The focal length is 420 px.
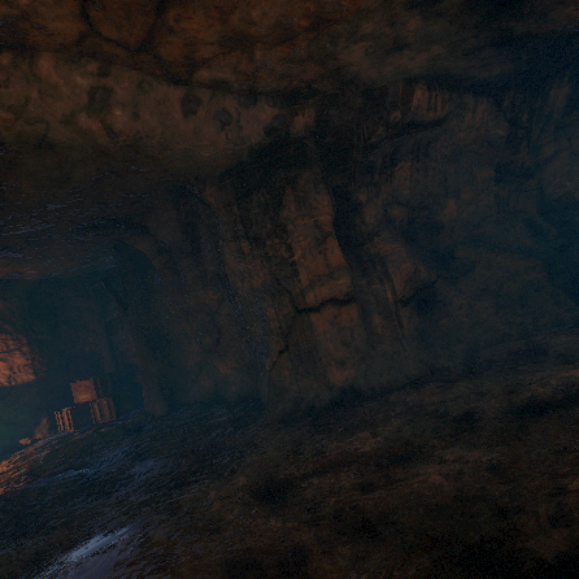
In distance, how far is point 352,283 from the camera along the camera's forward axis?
7424 mm

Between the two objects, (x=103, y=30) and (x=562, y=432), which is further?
(x=103, y=30)

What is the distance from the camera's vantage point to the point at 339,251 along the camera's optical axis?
696 cm

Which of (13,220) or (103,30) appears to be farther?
(13,220)

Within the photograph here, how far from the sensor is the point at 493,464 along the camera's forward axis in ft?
11.4

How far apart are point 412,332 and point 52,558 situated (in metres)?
6.27

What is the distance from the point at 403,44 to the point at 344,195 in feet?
9.83

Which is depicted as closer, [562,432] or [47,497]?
[562,432]

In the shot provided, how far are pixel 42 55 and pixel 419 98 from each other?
5.72 m

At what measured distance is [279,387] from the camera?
7.02 meters

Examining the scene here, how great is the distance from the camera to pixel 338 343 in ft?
22.6

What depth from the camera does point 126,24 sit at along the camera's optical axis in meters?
4.63

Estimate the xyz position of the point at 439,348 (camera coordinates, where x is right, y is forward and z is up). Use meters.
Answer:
(2.94, 7.89, -1.13)

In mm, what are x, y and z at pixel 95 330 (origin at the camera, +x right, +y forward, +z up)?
(-6156, 14050, -1276)

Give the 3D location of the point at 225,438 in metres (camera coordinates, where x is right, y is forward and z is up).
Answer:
(-1.01, 7.05, -2.42)

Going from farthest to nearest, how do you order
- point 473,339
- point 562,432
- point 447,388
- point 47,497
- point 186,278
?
point 186,278 → point 473,339 → point 47,497 → point 447,388 → point 562,432

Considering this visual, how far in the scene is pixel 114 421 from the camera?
11.6 meters

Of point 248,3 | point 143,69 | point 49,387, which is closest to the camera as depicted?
point 248,3

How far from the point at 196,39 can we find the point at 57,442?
998 centimetres

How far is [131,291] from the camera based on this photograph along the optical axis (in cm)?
1111

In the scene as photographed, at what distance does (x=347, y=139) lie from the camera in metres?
7.42

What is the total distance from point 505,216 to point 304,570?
959 centimetres

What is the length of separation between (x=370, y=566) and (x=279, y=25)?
18.6 ft
